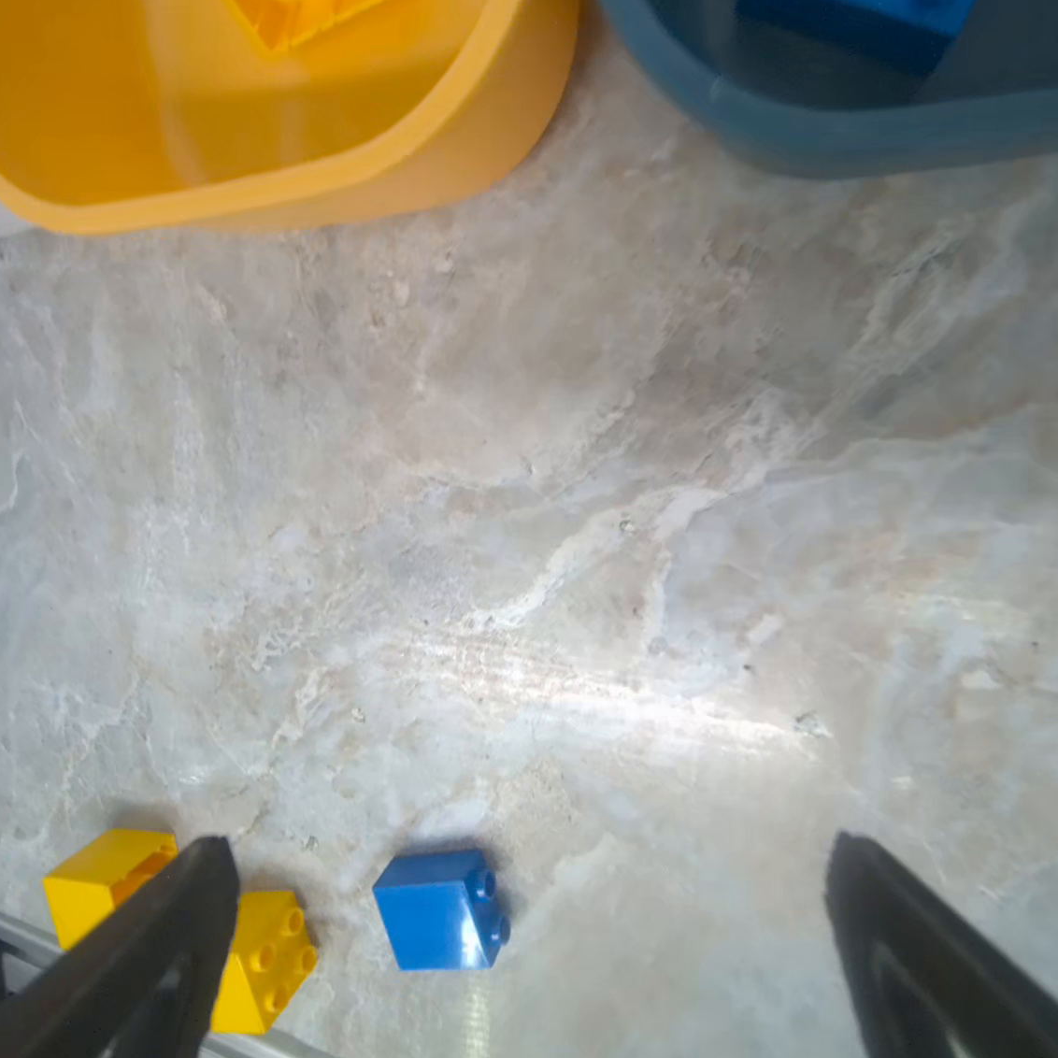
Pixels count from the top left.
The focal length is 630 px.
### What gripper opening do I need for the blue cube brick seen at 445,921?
About 1.7 inches, judging by the image.

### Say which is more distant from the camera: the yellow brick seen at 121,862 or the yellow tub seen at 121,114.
The yellow brick is further.

